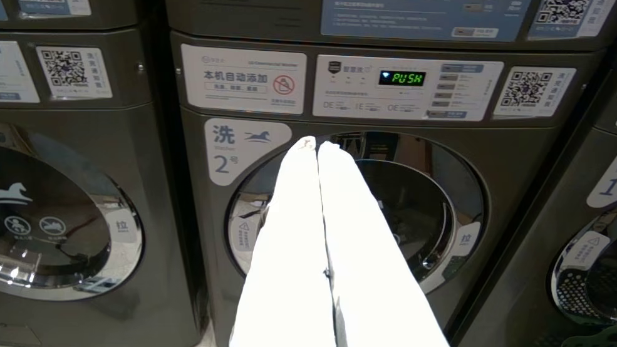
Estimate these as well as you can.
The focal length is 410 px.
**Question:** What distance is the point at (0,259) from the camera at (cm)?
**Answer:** 92 cm

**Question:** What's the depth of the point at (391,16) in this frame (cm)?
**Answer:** 58 cm

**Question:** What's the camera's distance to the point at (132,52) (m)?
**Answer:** 0.64 m

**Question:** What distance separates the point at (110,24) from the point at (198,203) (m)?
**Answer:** 0.38 m

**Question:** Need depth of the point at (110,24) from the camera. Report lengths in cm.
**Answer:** 60 cm

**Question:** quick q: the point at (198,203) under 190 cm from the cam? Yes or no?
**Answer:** Yes

